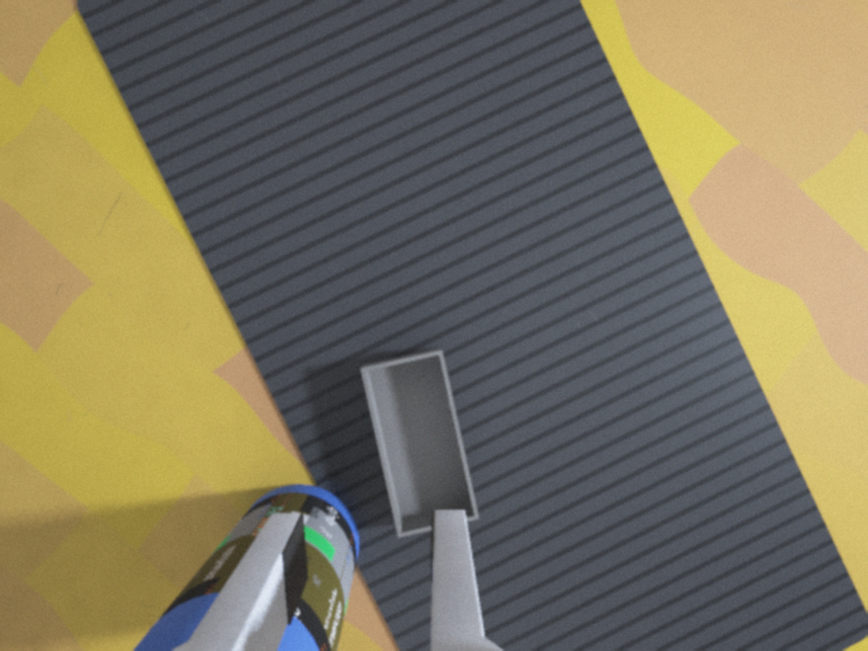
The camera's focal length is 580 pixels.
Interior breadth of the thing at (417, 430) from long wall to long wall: 3.9 centimetres
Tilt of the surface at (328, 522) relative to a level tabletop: 90°
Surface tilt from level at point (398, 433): 0°
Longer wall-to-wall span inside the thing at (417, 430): 8.7 centimetres
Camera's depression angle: 87°
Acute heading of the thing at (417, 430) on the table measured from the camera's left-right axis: 78°
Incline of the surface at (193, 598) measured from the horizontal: 90°
